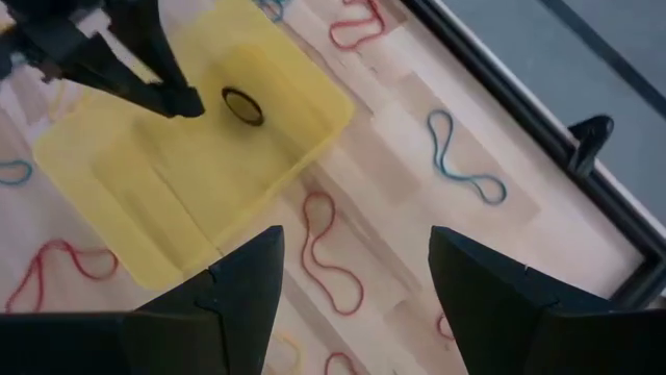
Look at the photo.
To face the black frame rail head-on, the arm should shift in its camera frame down.
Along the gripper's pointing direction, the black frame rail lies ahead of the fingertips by 20.2 centimeters.
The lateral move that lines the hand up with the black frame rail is 32.2 centimeters to the right.
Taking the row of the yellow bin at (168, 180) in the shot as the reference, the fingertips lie below it.
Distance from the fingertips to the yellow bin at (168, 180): 32.3 centimeters.
